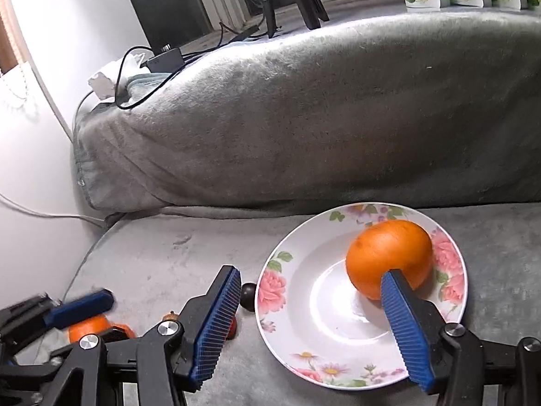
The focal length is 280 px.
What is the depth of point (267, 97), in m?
0.243
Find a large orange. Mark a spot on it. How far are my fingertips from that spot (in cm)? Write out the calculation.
Where the fingertips would meet: at (310, 278), depth ~ 12.9 cm
Large orange: at (395, 243), depth ~ 19.8 cm
Forward = object depth - fingertip depth = 19.8 - 12.9 = 6.9 cm
Right of the fingertips ~ 6.2 cm
Down from the fingertips ~ -0.5 cm
Total distance = sqrt(forward**2 + right**2 + down**2) = sqrt(6.9**2 + 6.2**2 + (-0.5)**2) = 9.3 cm
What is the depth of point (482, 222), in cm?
25.4
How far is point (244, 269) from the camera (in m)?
0.308
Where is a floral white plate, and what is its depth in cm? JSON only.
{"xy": [325, 332], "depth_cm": 22.1}
